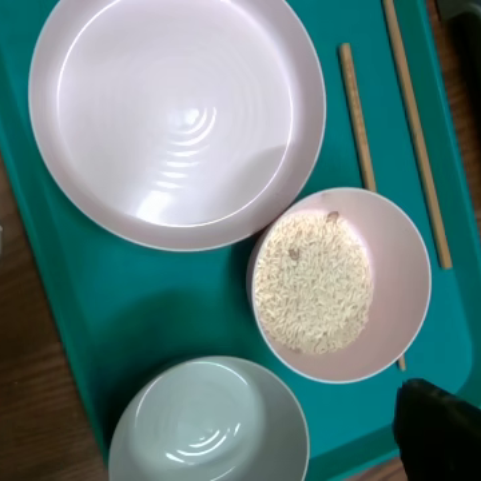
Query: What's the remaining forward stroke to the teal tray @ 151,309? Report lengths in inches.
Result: 6.7
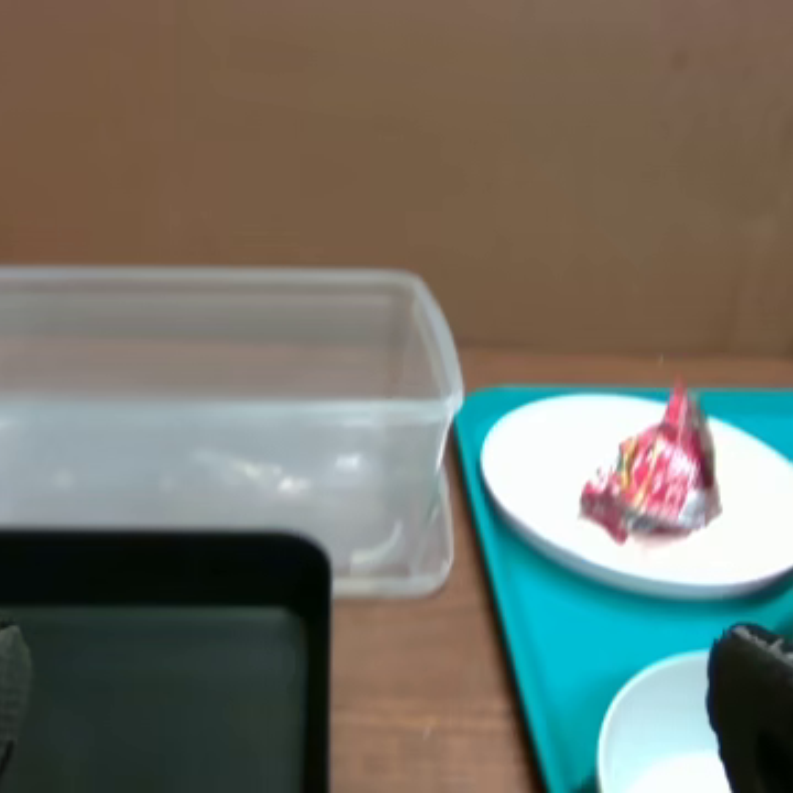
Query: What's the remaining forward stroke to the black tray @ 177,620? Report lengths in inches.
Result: 7.1
